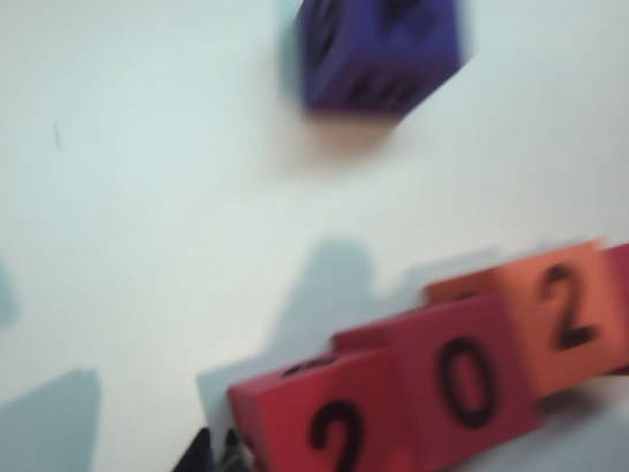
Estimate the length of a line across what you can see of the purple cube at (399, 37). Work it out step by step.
Actual size ≈ 6.7 cm
Endpoints: (301, 37), (457, 37)
Size in the image = 457 - 301 = 156 px
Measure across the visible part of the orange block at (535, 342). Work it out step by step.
Actual size ≈ 5.0 cm
Endpoints: (513, 262), (549, 393)
Size in the image = √((549 - 513)² + (393 - 262)²) = 136 px
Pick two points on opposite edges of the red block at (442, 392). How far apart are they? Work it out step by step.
Actual size ≈ 5.2 cm
Endpoints: (415, 312), (464, 457)
Size in the image = √((464 - 415)² + (457 - 312)²) = 153 px
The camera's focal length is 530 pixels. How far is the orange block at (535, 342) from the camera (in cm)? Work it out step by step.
Depth = focal length × actual size / size in the image = 530 × 5.0 / 136 = 19.5 cm
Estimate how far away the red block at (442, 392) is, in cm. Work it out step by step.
Depth = focal length × actual size / size in the image = 530 × 5.2 / 153 = 18.0 cm
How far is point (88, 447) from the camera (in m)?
0.197
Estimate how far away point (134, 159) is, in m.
0.218
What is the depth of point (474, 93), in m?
0.271
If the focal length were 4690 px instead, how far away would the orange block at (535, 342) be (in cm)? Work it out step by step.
Depth = focal length × actual size / size in the image = 4690 × 5.0 / 136 = 172.4 cm
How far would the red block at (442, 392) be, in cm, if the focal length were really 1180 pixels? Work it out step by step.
Depth = focal length × actual size / size in the image = 1180 × 5.2 / 153 = 40.1 cm
